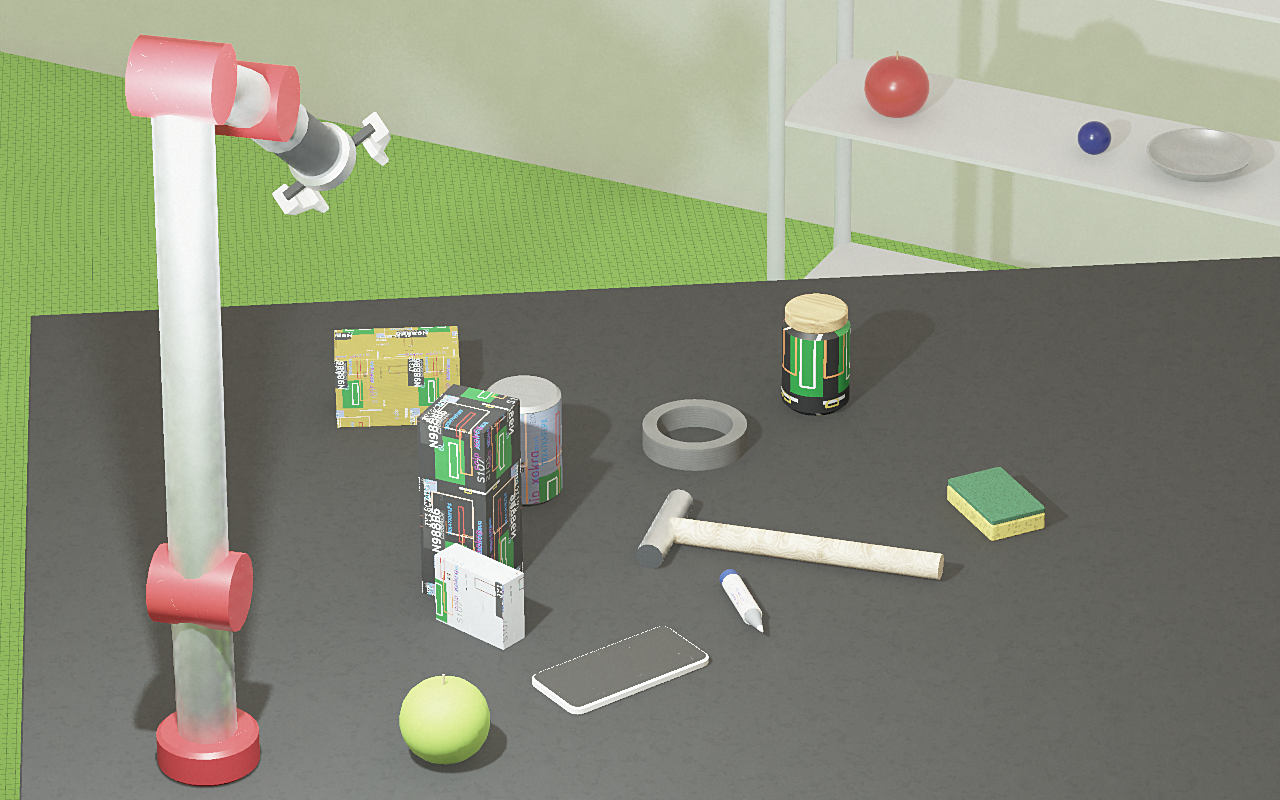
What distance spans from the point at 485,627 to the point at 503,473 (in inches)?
5.78

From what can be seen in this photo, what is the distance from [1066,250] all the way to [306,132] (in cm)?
287.8

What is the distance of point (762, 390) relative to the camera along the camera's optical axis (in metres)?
5.34

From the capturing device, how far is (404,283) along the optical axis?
7.55 m

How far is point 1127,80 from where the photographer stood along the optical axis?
7.37m

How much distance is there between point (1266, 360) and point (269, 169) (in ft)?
9.15

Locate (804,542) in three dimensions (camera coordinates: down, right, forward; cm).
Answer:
(13.6, 15.7, 502.0)

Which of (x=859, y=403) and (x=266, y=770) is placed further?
(x=859, y=403)

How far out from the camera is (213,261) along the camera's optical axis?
176.69 inches

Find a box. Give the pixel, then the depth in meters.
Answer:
(470, 478), 4.899 meters

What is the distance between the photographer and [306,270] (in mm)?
7594

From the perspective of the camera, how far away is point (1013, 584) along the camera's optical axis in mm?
4994

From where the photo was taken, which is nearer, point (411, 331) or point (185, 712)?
point (185, 712)

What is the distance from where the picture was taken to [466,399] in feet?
16.16

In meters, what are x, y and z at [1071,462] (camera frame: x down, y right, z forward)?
(0.062, 0.427, 5.202)

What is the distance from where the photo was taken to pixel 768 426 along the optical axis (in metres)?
5.27

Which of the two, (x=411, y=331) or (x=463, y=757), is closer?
(x=463, y=757)

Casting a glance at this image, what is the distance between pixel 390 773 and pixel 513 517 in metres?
0.36
